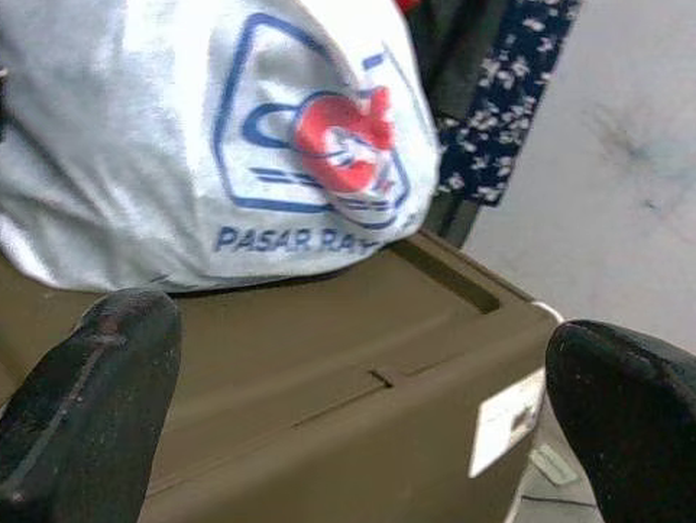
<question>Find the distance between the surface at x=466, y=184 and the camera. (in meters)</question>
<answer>1.270 m.</answer>
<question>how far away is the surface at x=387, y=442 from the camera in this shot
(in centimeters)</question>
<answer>Depth: 29.3 cm.</answer>
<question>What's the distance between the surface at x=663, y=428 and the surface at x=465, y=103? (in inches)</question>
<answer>Around 36.0 in.</answer>
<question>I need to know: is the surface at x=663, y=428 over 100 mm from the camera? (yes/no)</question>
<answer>no</answer>
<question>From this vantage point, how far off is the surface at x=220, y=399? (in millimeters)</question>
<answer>It's 267 mm away.</answer>
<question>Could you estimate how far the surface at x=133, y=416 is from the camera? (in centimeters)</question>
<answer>It's roughly 7.6 cm from the lens.</answer>
